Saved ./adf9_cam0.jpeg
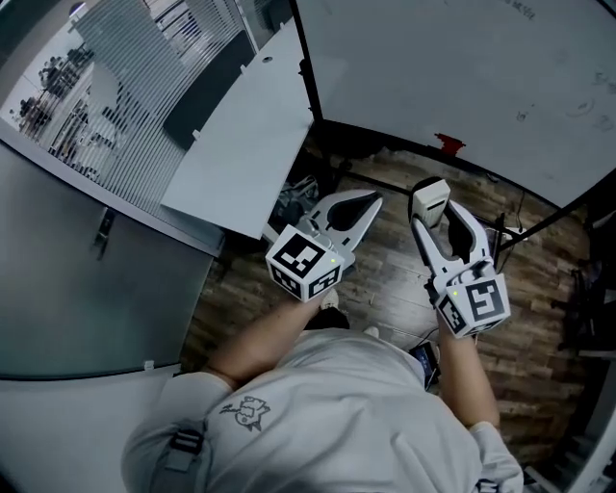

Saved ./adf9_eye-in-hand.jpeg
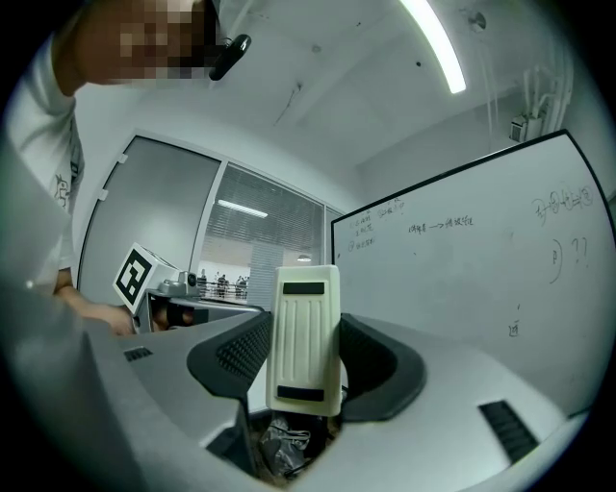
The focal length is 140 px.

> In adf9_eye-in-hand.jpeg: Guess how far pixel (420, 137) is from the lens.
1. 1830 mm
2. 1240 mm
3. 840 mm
1
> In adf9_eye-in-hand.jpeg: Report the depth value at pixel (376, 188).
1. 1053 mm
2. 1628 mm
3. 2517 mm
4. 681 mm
3
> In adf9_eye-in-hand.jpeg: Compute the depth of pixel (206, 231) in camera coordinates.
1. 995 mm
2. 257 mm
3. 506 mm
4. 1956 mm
1
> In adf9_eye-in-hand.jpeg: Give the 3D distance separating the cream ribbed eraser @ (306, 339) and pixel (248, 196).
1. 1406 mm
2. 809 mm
1
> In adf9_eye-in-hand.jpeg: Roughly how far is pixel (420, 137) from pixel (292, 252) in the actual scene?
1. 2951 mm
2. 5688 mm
1
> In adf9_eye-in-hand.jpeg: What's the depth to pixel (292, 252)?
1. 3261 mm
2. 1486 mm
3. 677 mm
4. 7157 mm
2
